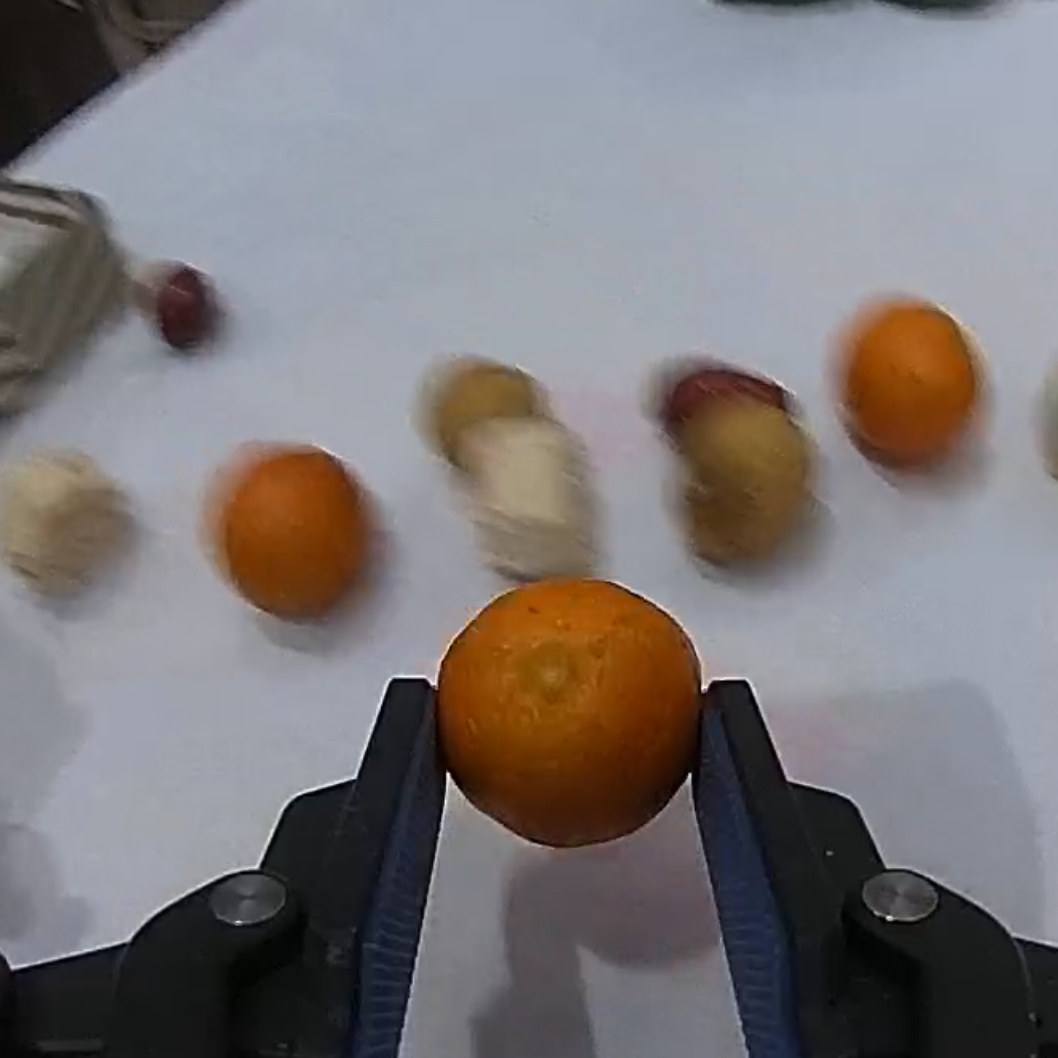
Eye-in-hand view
Question: the orange located at (572, 687) how wide
I need it in meters. Tell me briefly.
Answer: I'd put it at 0.031m.

Question: I'd like the distance from the camera to the orange located at (572, 687). I need it in meters. Tell me briefly.
Answer: 0.108m.

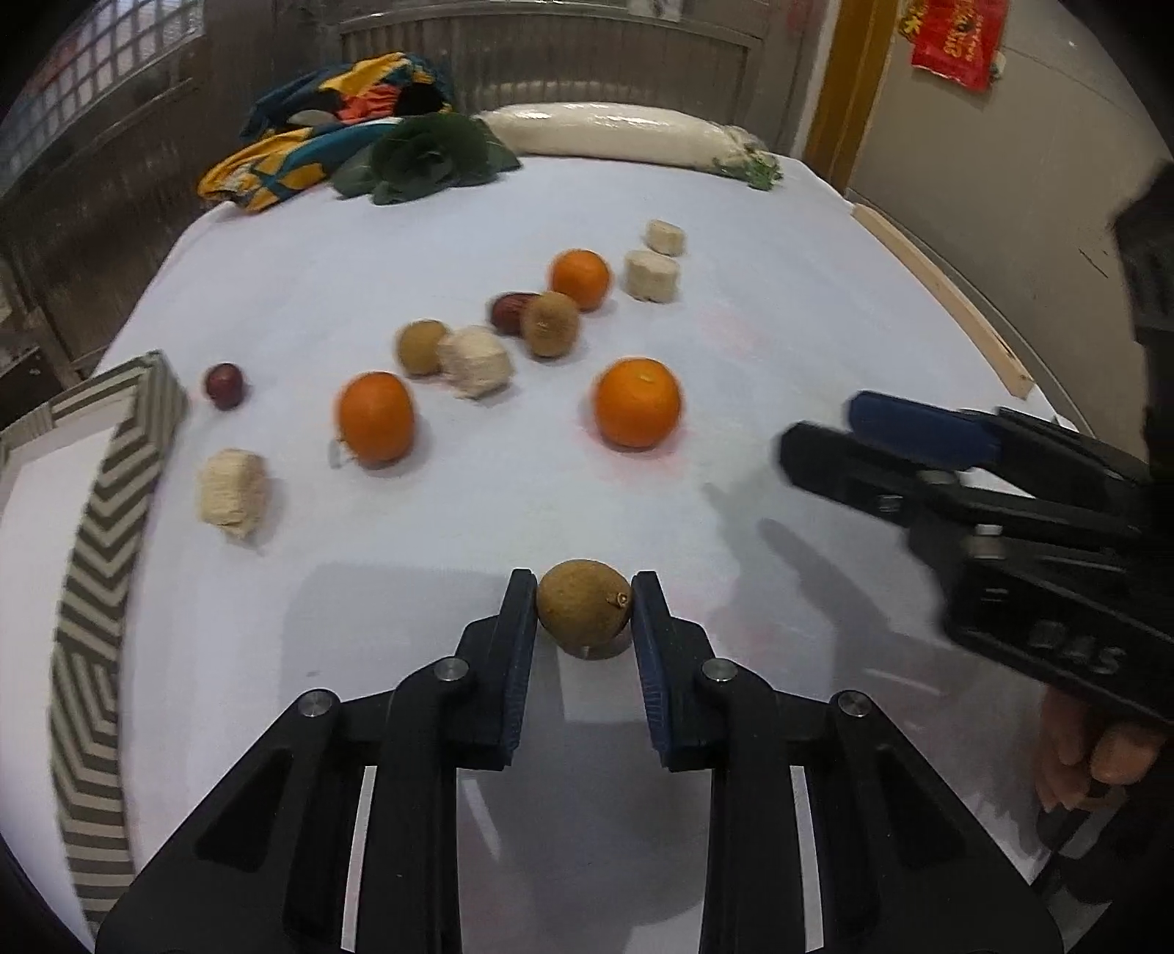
Question: the brown fruit located at (552, 316) how wide
I need it in meters. Tell me briefly.
Answer: I'd put it at 0.025m.

Question: I'd like the distance from the camera to the brown fruit located at (552, 316). I need it in meters. Tell me briefly.
Answer: 0.182m.

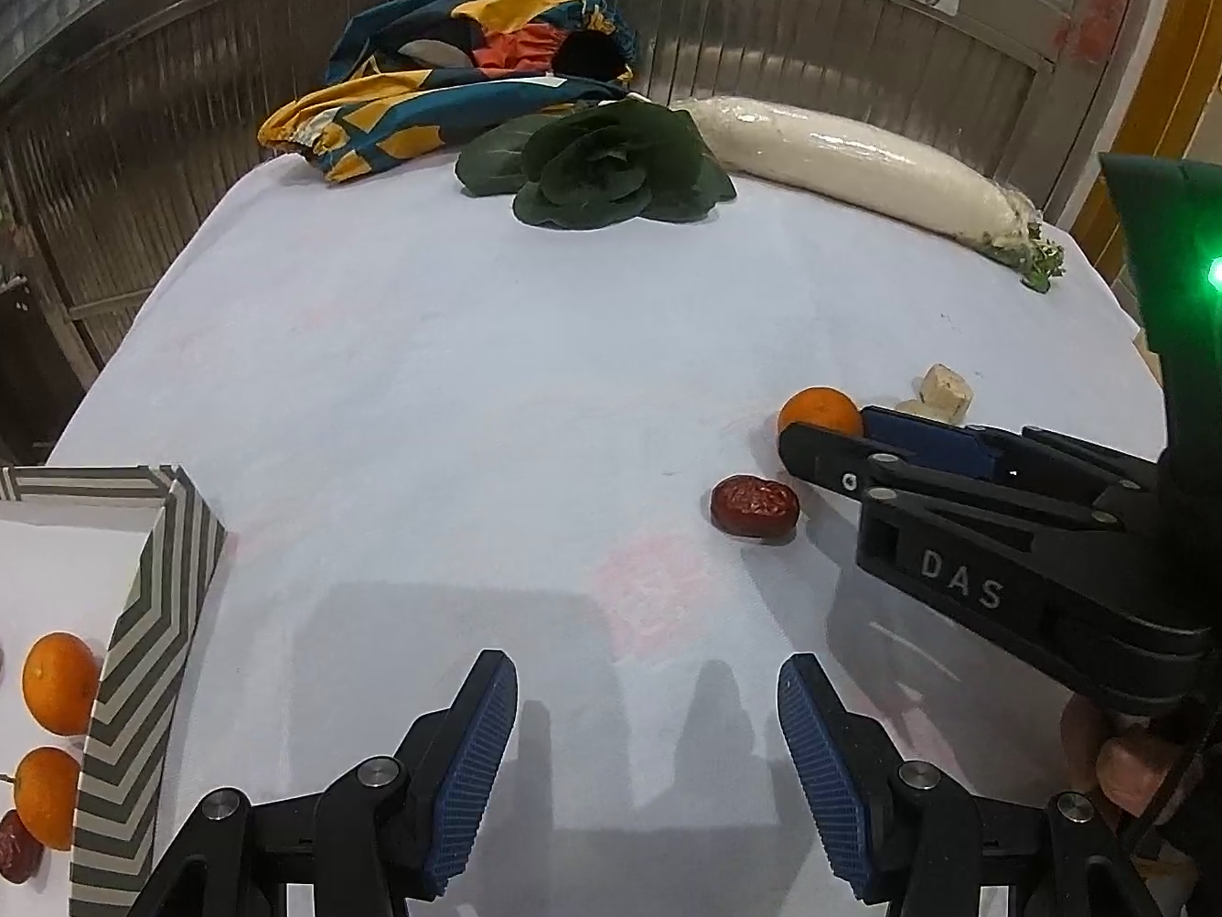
Question: the red date located at (745, 506) how wide
I need it in meters. Tell me briefly.
Answer: I'd put it at 0.019m.

Question: I'd like the distance from the camera to the red date located at (745, 506). I need it in meters. Tell me briefly.
Answer: 0.176m.

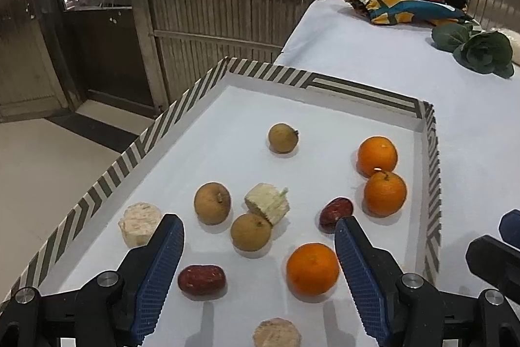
Question: the brown round fruit located at (212, 198) how wide
I need it in meters. Tell me briefly.
Answer: I'd put it at 0.025m.

Question: I'd like the distance from the camera to the dark red date located at (195, 279). I need it in meters. Tell me briefly.
Answer: 0.162m.

